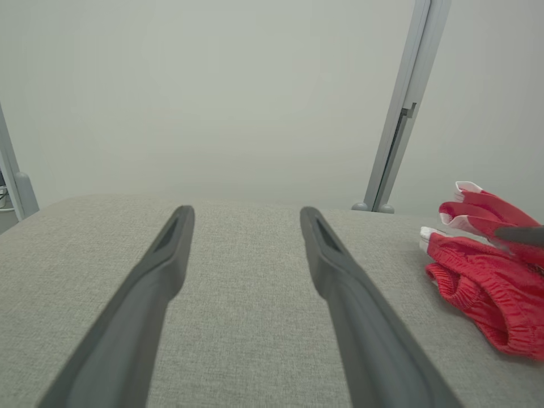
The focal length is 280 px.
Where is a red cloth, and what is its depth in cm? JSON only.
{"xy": [526, 315], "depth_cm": 20.4}
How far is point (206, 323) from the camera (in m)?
0.23
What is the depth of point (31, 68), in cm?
66.1
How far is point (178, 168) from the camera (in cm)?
74.4
